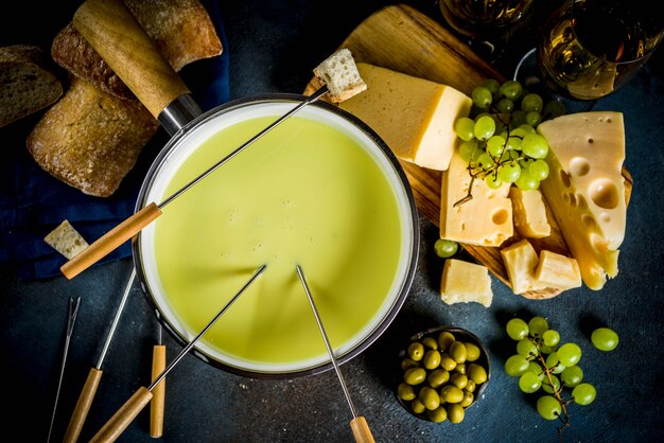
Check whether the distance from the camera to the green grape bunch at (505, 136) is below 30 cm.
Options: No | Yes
No

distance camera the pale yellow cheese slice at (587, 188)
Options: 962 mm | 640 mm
640 mm

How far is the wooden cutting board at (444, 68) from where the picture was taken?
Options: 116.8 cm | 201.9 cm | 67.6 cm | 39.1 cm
67.6 cm

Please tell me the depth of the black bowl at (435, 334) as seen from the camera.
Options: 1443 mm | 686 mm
686 mm

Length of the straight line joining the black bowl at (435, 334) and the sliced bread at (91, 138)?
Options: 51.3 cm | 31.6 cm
31.6 cm

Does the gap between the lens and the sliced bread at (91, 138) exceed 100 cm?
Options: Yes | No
No

